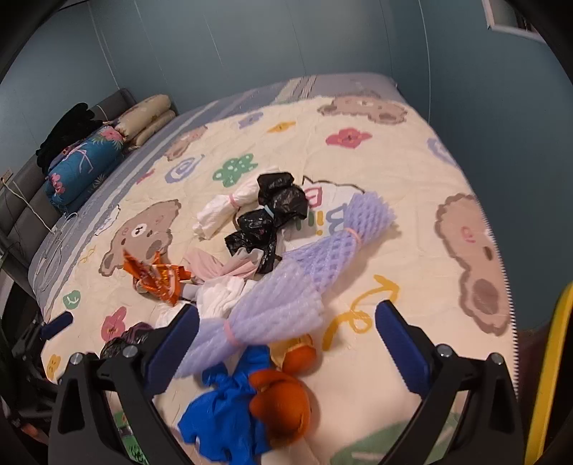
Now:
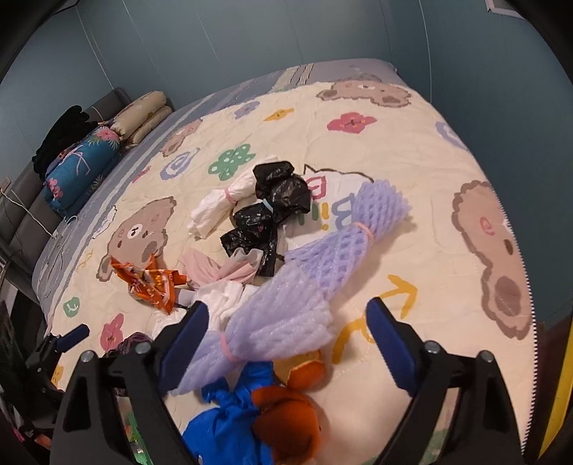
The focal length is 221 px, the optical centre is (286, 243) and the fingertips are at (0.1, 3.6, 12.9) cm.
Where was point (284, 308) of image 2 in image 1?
[282, 298]
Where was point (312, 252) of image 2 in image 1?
[307, 253]
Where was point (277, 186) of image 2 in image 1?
[278, 194]
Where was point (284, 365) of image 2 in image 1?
[280, 347]
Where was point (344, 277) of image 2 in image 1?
[334, 274]
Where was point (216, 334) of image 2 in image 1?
[219, 320]
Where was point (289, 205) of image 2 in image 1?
[288, 212]
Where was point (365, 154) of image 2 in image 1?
[359, 168]
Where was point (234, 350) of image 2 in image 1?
[236, 333]
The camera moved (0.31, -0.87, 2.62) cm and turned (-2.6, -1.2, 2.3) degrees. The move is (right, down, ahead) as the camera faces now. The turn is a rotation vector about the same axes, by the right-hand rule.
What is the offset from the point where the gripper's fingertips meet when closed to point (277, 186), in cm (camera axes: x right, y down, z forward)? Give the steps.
Same point in image 1: (278, 194)
Lens distortion: small
With the camera's turn undone = (278, 194) rotated by (2.6, 1.2, -2.3) degrees = (280, 184)
Parallax in x = 280 - 277 = 3 px, too small to triangulate
Depth ≈ 22.7 cm
Right of the camera = (x - centre x) × depth / focal length = (277 - 286) × 22.7 / 221 = -0.9 cm
Down from the camera = (y - centre y) × depth / focal length = (186 - 243) × 22.7 / 221 = -5.9 cm
From the fingertips = (right, down, depth) - fingertips = (-0.9, -5.9, 22.7) - (0.1, 3.6, 12.9) = (-1.0, -9.5, 9.8) cm
Between the fingers? no
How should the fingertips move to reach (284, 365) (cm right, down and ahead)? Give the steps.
Same point in image 1: (280, 347)
Lens distortion: too large to triangulate
Depth ≈ 13.9 cm
Right of the camera ≈ -0.1 cm
Down from the camera ≈ 8.6 cm
From the fingertips = (right, down, depth) - fingertips = (-0.1, 8.6, 13.9) - (0.1, 3.6, 12.9) = (-0.2, 5.0, 1.0) cm
Between the fingers? no
